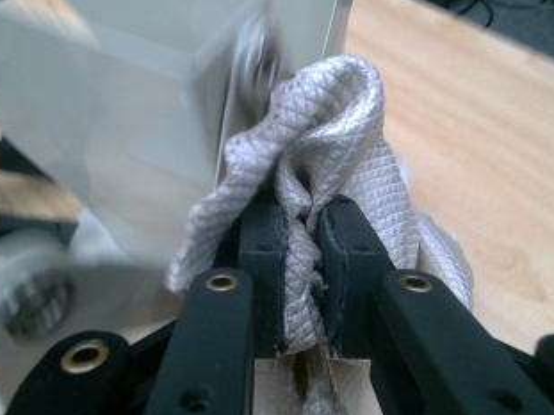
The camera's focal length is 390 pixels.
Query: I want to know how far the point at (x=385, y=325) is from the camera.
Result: about 71 mm
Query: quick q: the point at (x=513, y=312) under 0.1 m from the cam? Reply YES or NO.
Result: NO
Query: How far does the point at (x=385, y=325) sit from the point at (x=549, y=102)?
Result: about 274 mm
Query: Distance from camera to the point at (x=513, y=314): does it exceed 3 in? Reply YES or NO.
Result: YES
